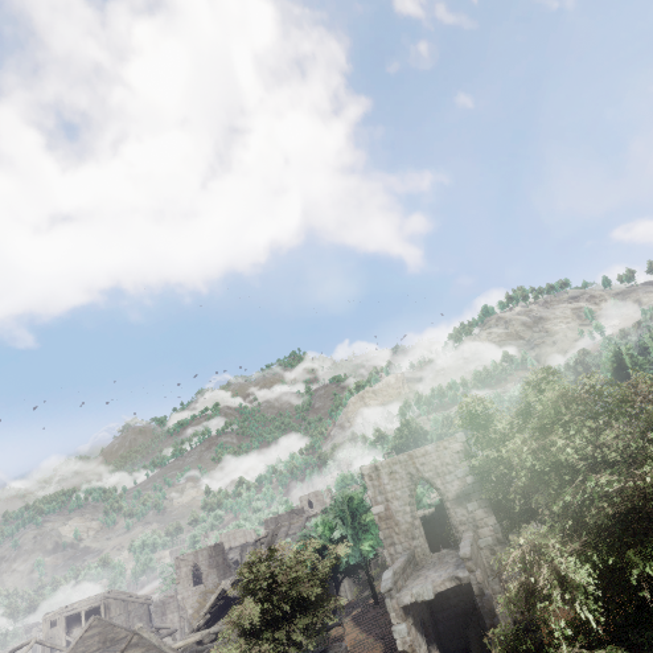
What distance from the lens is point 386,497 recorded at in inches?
905

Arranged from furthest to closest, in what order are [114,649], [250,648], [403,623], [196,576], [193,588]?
[196,576]
[193,588]
[114,649]
[250,648]
[403,623]

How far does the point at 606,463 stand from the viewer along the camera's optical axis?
9.68 m

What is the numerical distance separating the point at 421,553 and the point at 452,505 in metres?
2.88

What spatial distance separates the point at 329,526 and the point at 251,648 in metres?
13.7

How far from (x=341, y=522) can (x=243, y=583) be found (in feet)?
35.9

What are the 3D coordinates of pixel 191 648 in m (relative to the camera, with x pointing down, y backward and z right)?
(25.28, -34.75, -10.30)

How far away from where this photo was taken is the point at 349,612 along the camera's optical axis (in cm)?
3511

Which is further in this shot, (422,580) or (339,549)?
(339,549)

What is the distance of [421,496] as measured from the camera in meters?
41.2

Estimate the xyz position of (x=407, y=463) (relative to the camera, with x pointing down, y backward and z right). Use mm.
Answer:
(7621, -23076, 4605)

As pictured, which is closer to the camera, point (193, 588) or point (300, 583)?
point (300, 583)

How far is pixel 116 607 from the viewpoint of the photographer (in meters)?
64.9

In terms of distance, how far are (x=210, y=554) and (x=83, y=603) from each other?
1939cm

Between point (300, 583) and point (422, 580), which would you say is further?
point (300, 583)

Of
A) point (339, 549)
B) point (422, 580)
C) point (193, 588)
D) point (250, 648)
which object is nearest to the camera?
point (422, 580)

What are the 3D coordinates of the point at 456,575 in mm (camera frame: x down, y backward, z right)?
(9922, -16498, 5240)

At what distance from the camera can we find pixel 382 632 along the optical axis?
87.9ft

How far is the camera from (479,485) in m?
21.4

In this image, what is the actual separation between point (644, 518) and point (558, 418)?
3.66 meters

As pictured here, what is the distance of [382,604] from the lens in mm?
31191

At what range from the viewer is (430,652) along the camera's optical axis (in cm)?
1855

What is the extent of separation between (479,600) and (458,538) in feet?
16.5
